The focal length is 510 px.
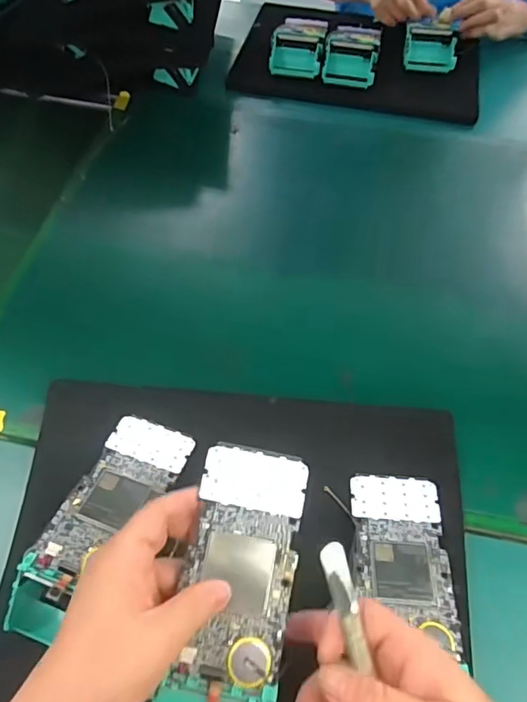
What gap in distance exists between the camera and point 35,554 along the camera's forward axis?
34.3 centimetres

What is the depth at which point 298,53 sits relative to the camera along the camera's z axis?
72.5 centimetres

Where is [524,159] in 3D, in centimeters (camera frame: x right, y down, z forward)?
(33.5, -24.7, 65.3)

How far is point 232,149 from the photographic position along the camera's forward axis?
2.410ft

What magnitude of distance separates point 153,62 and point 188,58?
5.0 centimetres

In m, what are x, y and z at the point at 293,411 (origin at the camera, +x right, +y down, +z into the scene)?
(0.026, 0.052, 0.437)

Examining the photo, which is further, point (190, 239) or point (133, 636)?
point (190, 239)

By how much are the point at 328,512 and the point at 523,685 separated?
16.11 inches

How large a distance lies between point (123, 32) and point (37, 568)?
0.656 meters

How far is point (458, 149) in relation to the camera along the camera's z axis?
696 millimetres

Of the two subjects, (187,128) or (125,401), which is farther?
(187,128)

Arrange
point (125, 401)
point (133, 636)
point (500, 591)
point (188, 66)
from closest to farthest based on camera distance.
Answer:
point (133, 636)
point (125, 401)
point (500, 591)
point (188, 66)

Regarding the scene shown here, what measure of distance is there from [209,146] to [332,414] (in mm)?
474

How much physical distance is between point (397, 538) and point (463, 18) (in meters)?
0.721

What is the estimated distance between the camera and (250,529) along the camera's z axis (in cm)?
31.4

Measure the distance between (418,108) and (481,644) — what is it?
0.710 meters

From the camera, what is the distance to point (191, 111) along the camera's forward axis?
0.725m

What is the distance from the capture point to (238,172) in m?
0.736

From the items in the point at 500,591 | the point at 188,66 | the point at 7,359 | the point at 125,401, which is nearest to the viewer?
the point at 125,401

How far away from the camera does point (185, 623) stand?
0.268 meters

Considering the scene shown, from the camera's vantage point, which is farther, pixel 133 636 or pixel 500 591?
pixel 500 591

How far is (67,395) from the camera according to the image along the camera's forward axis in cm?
44.3

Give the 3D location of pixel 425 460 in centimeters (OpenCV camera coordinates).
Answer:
(13.1, 8.8, 41.1)
